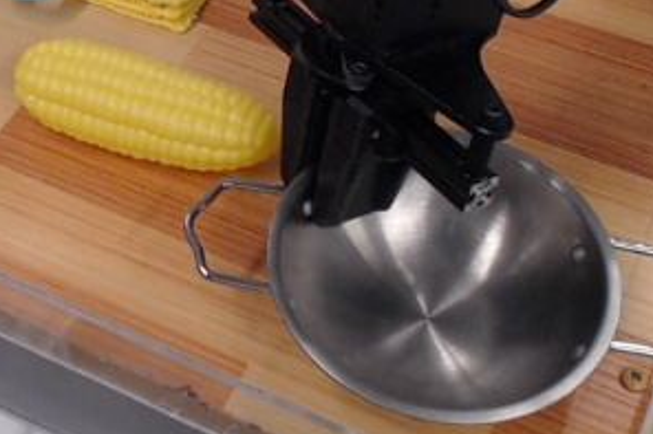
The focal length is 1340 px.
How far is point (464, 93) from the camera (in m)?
0.358
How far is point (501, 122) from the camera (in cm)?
34.9
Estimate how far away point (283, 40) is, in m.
0.413
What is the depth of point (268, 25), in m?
0.418
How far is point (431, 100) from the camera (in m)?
0.355
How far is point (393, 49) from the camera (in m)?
0.364
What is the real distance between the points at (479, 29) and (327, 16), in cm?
4.4
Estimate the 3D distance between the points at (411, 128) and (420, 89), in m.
0.019
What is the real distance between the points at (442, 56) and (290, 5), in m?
0.062
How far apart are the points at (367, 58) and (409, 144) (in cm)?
2.7
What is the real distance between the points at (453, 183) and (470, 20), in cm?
4.8
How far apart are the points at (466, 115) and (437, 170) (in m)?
0.022
